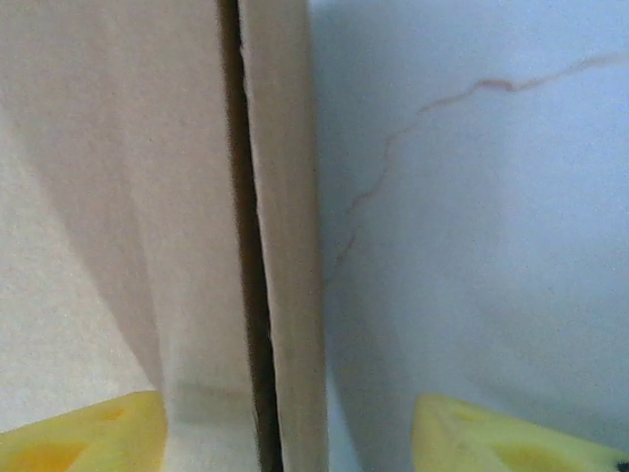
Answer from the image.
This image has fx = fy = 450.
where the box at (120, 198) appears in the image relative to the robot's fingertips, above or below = above
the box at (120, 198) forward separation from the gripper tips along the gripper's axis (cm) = 1.0
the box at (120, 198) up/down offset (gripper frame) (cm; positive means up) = 4.4
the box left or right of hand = left
